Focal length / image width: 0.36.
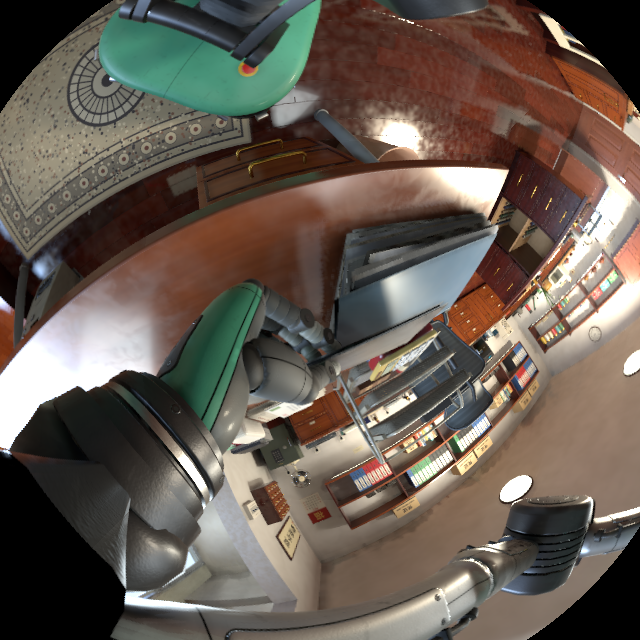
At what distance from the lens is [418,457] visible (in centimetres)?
272.7

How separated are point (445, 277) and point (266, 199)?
266 millimetres

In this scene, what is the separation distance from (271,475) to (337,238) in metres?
3.557

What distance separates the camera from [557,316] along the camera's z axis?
2650 millimetres

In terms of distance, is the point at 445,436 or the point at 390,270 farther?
the point at 445,436

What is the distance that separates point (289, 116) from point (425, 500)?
4.267 meters

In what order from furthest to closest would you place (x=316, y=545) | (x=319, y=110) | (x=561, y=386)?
(x=561, y=386)
(x=316, y=545)
(x=319, y=110)

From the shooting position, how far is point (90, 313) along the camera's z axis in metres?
0.144

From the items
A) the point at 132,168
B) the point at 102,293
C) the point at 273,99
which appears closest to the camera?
the point at 102,293

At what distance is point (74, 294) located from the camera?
0.123 metres

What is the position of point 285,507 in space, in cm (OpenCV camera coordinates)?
(-40.0, 217.6, 202.2)

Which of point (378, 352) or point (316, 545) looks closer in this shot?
point (378, 352)

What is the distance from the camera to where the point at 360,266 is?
24.0cm

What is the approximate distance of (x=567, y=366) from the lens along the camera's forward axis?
270.4 centimetres

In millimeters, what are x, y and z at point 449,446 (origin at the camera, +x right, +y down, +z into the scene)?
(2045, 1998, 2842)

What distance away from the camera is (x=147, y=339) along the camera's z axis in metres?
0.214

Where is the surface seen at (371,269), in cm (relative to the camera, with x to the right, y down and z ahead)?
(5.2, -5.1, 22.5)

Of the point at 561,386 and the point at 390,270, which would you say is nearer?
the point at 390,270

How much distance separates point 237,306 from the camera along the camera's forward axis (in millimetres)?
107

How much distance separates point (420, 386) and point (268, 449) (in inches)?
89.83

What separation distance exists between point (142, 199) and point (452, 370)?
168.2 centimetres

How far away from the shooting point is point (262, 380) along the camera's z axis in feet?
0.319

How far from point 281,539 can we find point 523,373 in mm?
4656
